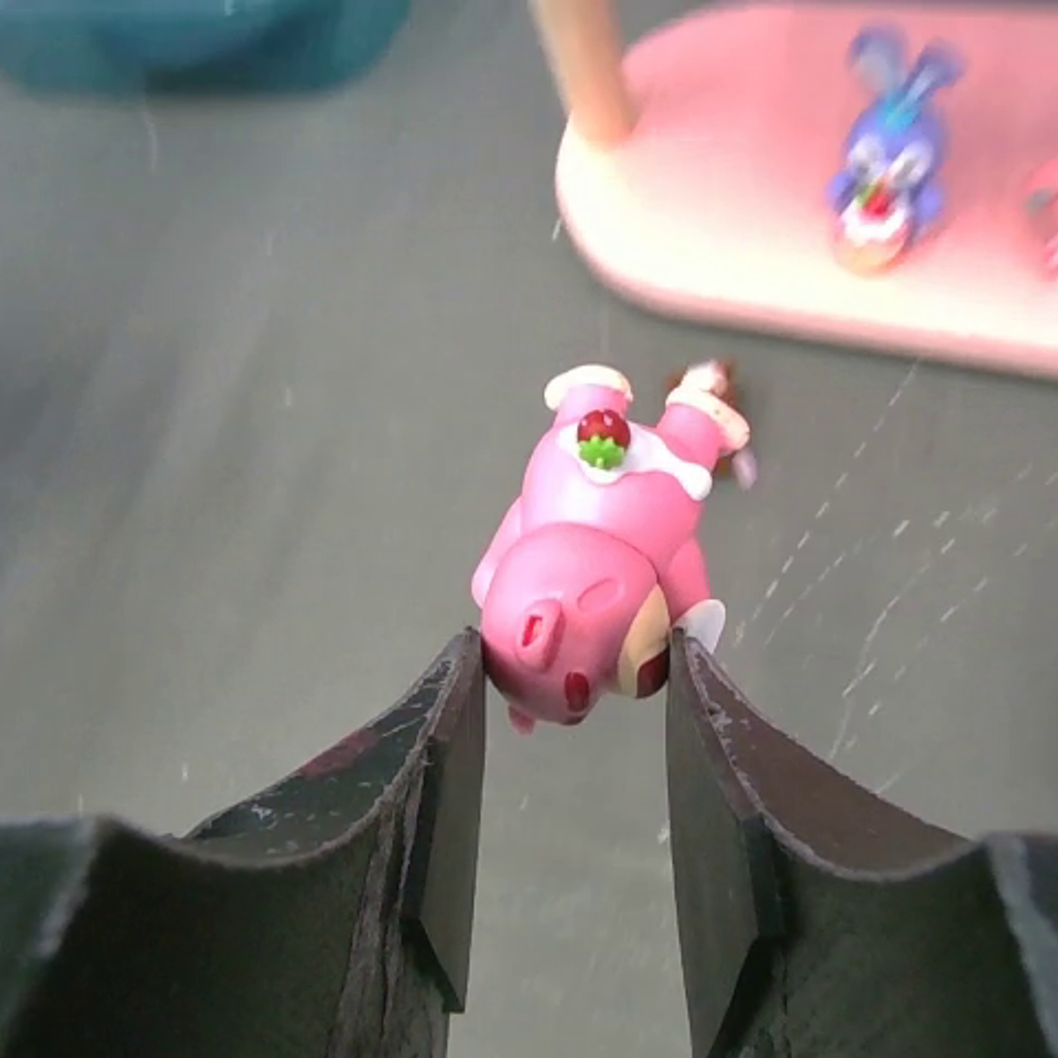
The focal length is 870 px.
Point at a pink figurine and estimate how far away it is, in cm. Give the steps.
Pixel: (594, 519)
Opposite edges: (500, 525), (704, 561)
Span in the image = √((704 − 500)² + (561 − 525)²) = 207 px
Actual span ≈ 3.7 cm
Depth = focal length × actual span ÷ span in the image = 870 × 3.7 ÷ 207 = 15.6 cm
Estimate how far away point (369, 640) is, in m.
0.373
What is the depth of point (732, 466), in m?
0.362
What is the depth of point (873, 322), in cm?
34.5
